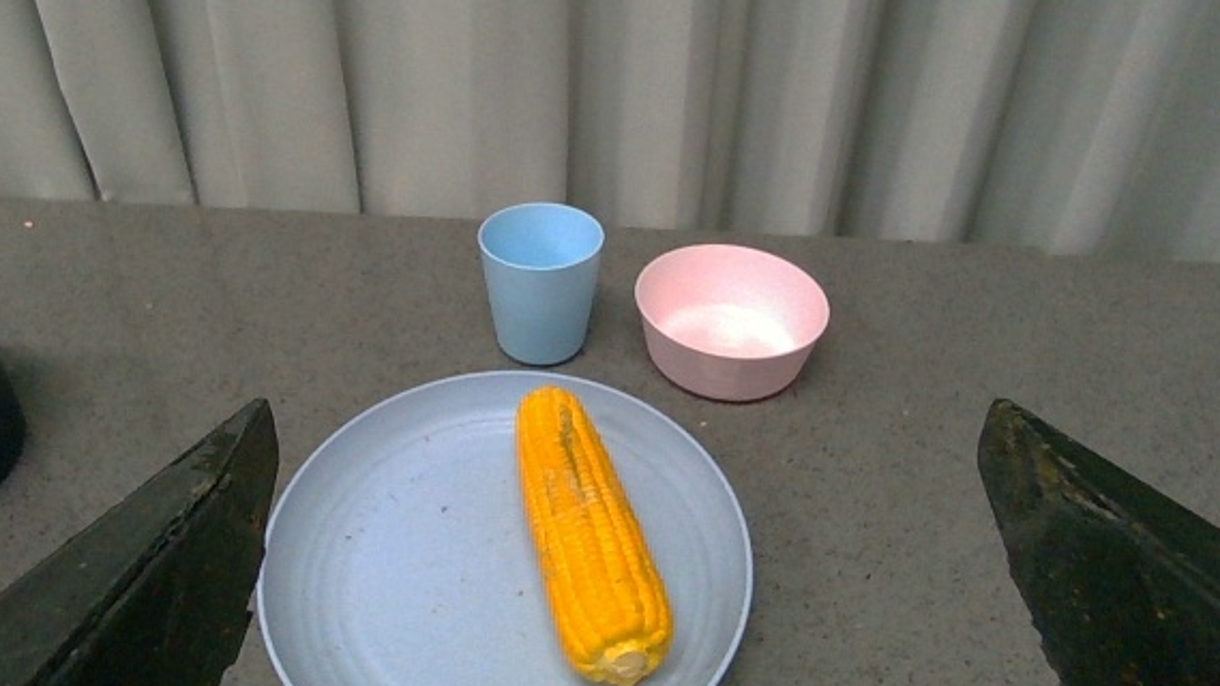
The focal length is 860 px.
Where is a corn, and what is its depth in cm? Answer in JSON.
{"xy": [605, 588], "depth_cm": 34.7}
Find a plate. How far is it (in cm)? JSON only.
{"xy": [404, 616], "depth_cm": 39.1}
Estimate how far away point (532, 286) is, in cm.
50.5
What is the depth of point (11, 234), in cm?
69.4
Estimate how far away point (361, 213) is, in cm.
73.2
